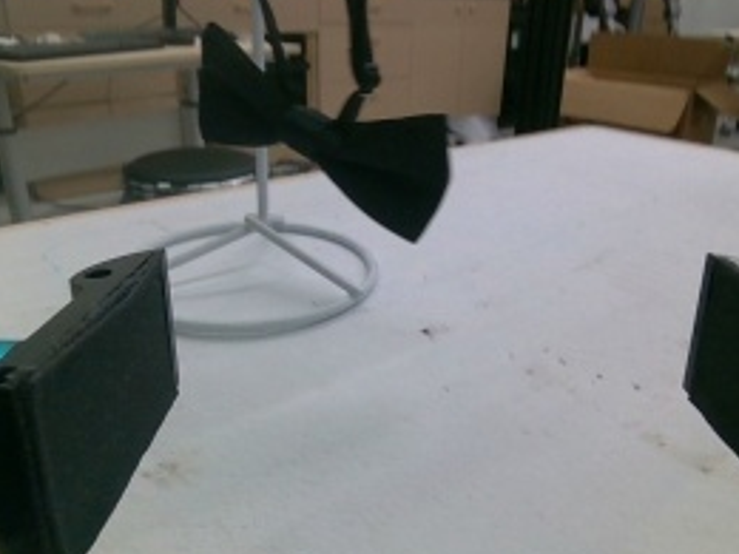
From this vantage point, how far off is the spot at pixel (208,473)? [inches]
7.7 inches
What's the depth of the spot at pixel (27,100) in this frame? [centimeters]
225.2 centimeters
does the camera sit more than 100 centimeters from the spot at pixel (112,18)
yes
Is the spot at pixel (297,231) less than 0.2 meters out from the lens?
no
